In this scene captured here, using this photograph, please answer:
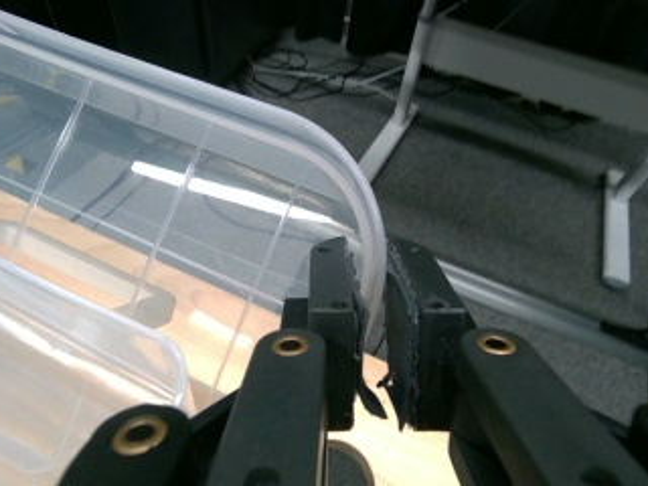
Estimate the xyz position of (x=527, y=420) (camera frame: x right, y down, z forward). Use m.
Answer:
(0.025, 0.022, 0.053)

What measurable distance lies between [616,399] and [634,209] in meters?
0.712

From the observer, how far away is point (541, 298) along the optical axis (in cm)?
116.2

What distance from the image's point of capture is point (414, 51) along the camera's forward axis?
4.388ft

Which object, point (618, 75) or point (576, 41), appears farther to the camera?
point (576, 41)

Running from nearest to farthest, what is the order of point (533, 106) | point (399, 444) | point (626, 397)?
point (399, 444) < point (626, 397) < point (533, 106)

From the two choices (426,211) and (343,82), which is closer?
(426,211)

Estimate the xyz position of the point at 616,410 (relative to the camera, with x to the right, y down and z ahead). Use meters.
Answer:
(0.666, 0.381, 0.983)

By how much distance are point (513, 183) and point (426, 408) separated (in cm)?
151.0

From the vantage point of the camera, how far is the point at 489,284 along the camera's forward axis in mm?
1169

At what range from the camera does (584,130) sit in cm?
166.3

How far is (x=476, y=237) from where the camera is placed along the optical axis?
50.39 inches

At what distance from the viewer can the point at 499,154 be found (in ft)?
5.021

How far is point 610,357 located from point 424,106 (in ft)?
3.468

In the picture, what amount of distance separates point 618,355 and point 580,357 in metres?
0.101

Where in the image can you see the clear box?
(154,183)

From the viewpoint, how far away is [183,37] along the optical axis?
1295mm

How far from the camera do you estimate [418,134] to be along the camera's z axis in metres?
1.561
